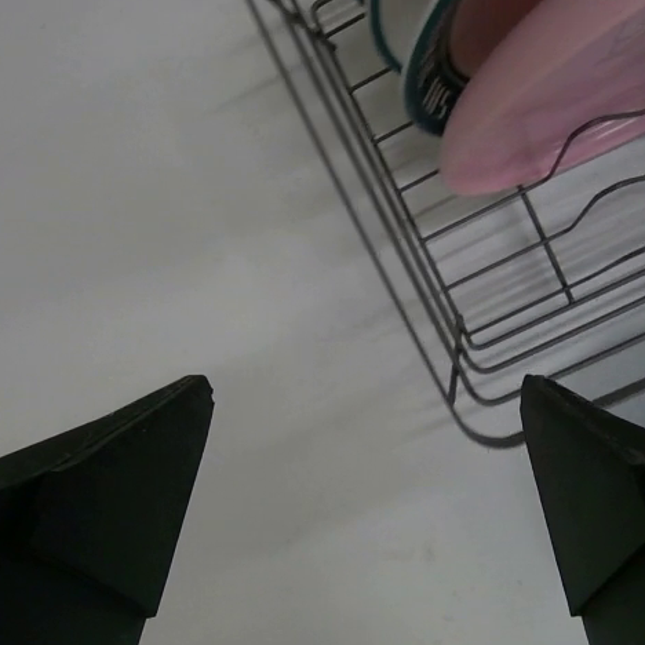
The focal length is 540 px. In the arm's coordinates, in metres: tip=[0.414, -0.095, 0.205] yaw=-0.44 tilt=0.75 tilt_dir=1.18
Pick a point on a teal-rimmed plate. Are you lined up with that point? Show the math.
Teal-rimmed plate: at (423, 76)
Going straight down, the gripper lands at: (386, 311)
Error right in the picture ≈ 0.019 m
Error up in the picture ≈ 0.102 m
Picture right, in the arm's axes = (cos(yaw), sin(yaw)) = (cos(-0.44), sin(-0.44)) = (0.905, -0.426)
Picture up, in the arm's axes = (-sin(yaw), cos(yaw)) = (0.426, 0.905)
Move = error right · picture right + error up · picture up = 0.019 · (0.905, -0.426) + 0.102 · (0.426, 0.905) = (0.061, 0.084) m
New position = tip + move = (0.414, -0.095) + (0.061, 0.084) = (0.475, -0.011) m
Length of the move = √(0.061² + 0.084²) = 0.104 m
Lined up (within 0.02 m)? 0.104 ≥ 0.02, so no
